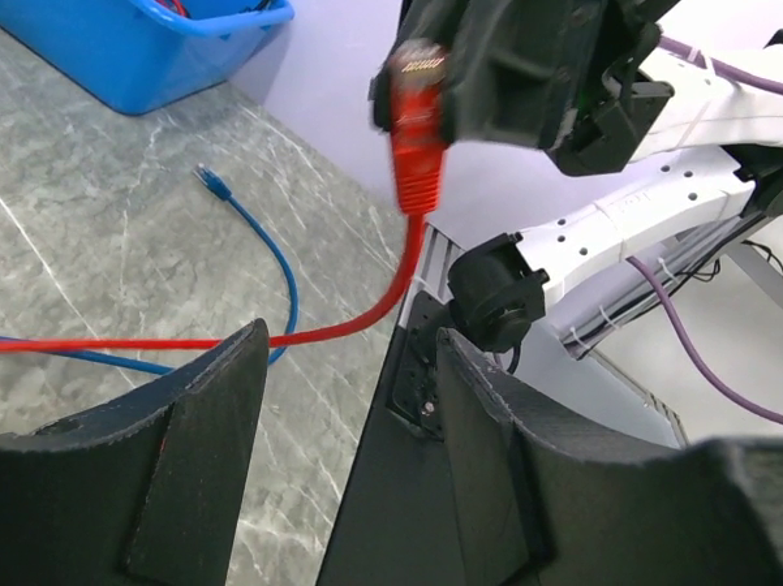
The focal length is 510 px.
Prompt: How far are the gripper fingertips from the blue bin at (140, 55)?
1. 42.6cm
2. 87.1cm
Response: 1

